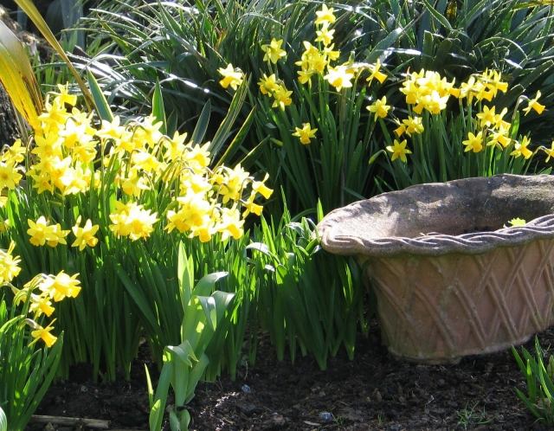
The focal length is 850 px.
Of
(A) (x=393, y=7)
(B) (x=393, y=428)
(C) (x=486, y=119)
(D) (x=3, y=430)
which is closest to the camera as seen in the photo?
(D) (x=3, y=430)

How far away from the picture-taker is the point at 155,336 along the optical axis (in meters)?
2.16

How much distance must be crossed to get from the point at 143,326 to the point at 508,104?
1.89 meters

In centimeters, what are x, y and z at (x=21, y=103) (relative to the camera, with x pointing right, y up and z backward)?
(-65, 29, -216)

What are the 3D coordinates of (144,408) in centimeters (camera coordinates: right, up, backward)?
(-32, -47, -206)

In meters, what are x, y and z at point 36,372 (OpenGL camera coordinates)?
(-0.53, -0.35, -1.88)

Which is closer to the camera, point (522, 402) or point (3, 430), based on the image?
point (3, 430)

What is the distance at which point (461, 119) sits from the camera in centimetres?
288

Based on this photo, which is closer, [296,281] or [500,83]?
[296,281]

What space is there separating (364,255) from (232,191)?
14.7 inches

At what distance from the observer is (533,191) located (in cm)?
253

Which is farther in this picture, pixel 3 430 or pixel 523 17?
pixel 523 17

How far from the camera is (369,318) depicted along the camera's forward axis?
241cm

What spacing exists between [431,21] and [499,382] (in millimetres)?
1836

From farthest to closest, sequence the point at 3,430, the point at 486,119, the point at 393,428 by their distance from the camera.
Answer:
the point at 486,119 > the point at 393,428 > the point at 3,430

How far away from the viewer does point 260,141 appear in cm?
324

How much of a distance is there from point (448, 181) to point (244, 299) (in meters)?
0.97

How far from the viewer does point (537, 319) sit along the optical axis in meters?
2.30

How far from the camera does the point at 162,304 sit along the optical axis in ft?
6.84

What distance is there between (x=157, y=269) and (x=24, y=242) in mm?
386

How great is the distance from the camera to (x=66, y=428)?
79.0 inches

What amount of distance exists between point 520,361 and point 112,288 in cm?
100

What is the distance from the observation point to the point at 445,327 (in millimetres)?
2199
